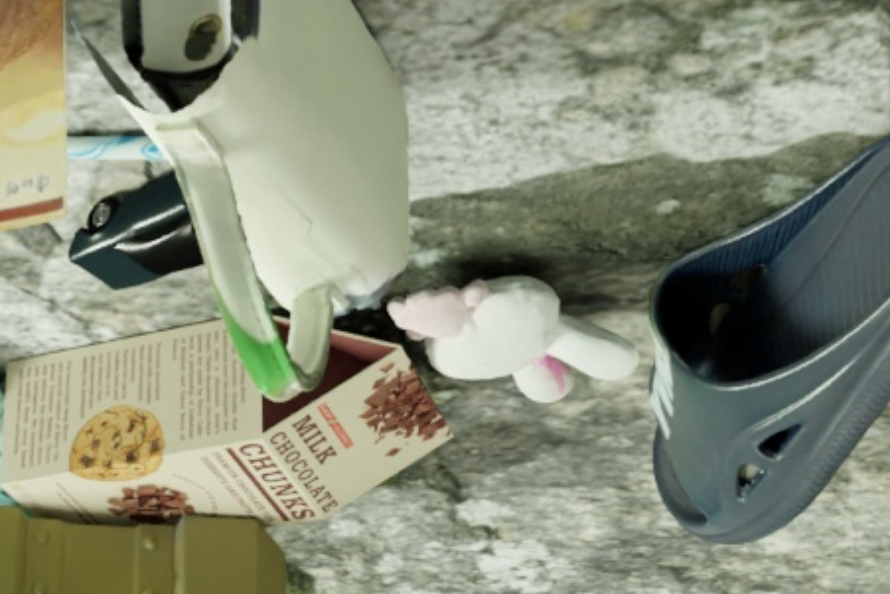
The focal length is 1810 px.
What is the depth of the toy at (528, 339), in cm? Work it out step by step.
Endpoints: (391, 301), (633, 370)
Actual size ≈ 12.0 cm
Apparent size = √((633 - 391)² + (370 - 301)²) = 252 px
Depth = focal length × actual size / apparent size = 1810 × 12.0 / 252 = 86.2 cm
